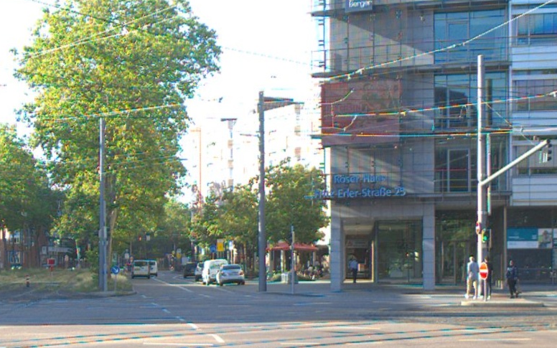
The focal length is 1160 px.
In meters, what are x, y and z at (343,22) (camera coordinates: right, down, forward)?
(3.56, -7.89, 64.69)

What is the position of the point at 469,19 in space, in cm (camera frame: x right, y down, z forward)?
(1046, -805, 6505)

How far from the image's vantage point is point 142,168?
75.8 metres

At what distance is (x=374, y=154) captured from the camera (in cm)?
6402

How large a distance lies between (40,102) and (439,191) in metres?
27.9

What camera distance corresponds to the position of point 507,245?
6345 cm

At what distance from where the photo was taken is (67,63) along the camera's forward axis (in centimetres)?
6875

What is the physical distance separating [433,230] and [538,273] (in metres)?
6.07

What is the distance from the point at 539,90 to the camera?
61570 mm

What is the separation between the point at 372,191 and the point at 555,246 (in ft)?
33.3

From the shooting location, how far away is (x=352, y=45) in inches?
2579

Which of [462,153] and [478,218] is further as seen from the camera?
[462,153]

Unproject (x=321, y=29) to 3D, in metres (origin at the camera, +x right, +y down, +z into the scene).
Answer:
(2.37, -7.52, 64.67)

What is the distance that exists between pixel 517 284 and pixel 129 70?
25813 millimetres

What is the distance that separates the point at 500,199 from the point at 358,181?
761 cm

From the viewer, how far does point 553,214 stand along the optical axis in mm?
63161

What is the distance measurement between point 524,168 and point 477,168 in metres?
2.36

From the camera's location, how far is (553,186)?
200 ft

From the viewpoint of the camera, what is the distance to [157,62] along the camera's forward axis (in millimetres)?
66469
